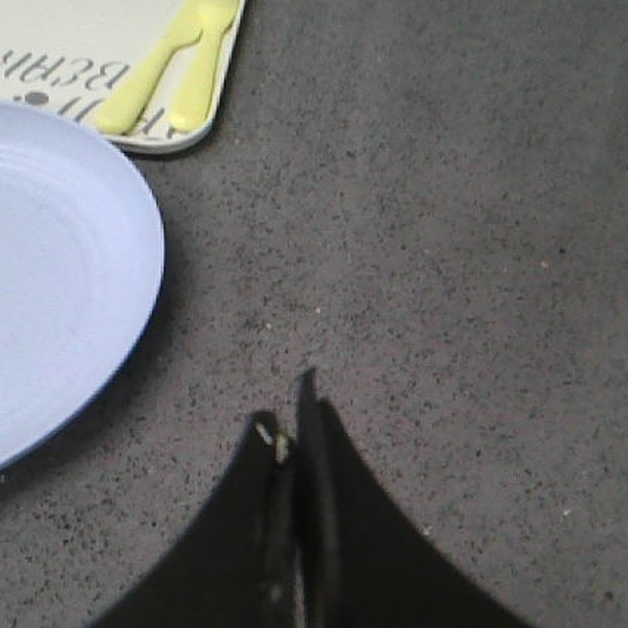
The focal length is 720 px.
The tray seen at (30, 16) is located four hundred thirty-nine millimetres from the end effector's fingertips.
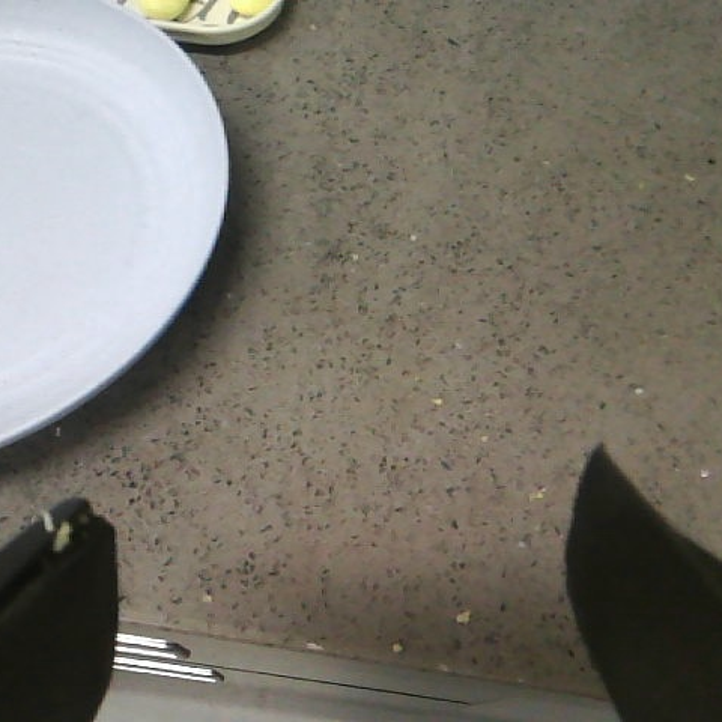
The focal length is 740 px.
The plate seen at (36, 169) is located two hundred fifty millimetres from the end effector's fingertips.
